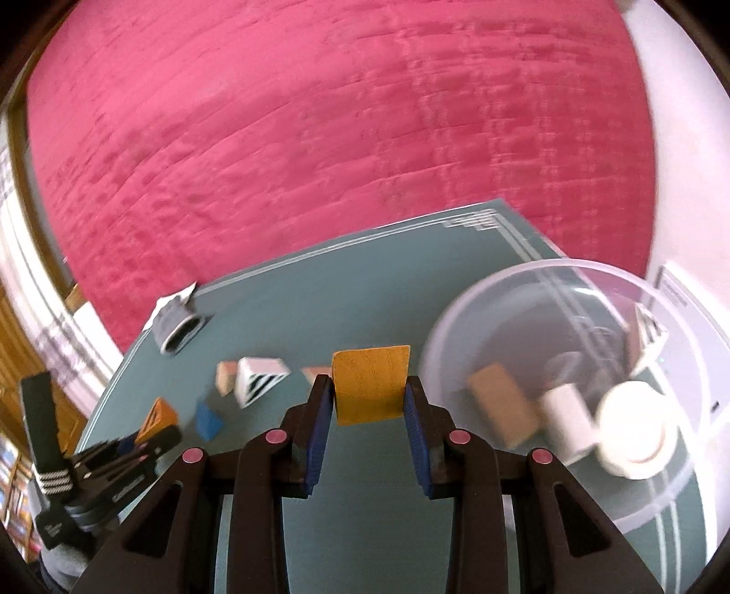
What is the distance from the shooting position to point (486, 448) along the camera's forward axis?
0.07 metres

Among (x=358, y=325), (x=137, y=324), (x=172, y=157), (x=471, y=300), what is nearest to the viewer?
(x=471, y=300)

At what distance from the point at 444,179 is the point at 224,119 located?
15.74 inches

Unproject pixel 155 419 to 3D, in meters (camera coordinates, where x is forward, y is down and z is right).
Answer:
(0.190, 0.101, -0.193)

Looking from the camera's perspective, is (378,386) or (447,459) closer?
(447,459)

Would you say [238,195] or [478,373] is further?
[238,195]

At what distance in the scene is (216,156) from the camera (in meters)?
0.40

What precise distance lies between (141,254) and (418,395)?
2.330ft

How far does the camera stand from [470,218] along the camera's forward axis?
397 millimetres

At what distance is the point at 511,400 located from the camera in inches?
6.14

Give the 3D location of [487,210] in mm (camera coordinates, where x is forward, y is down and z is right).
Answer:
(404, -159, 196)

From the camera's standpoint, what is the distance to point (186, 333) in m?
0.38

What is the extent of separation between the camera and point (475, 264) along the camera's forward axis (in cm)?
30.5

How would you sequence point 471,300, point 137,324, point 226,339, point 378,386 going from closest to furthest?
point 378,386 < point 471,300 < point 226,339 < point 137,324

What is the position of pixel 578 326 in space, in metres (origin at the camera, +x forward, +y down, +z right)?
(0.189, 0.015, 0.181)

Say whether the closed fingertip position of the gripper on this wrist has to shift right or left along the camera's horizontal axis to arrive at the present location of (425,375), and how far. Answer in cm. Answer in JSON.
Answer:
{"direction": "right", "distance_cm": 3.7}

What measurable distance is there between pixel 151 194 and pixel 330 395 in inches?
24.06

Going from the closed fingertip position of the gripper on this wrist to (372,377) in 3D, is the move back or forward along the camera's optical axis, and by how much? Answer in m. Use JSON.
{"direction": "back", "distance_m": 0.018}

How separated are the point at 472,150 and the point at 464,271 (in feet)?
0.82

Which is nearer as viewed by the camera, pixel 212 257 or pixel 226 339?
pixel 226 339

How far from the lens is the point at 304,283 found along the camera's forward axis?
397 millimetres

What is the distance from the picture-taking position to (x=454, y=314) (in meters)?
0.21

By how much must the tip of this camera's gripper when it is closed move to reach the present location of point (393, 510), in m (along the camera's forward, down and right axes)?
(0.009, 0.085, 0.015)

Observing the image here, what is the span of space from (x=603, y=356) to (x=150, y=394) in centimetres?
52.3

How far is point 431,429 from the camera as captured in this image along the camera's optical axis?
0.08 m

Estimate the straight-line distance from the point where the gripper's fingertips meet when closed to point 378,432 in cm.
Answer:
7.7

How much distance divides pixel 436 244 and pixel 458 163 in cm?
17.3
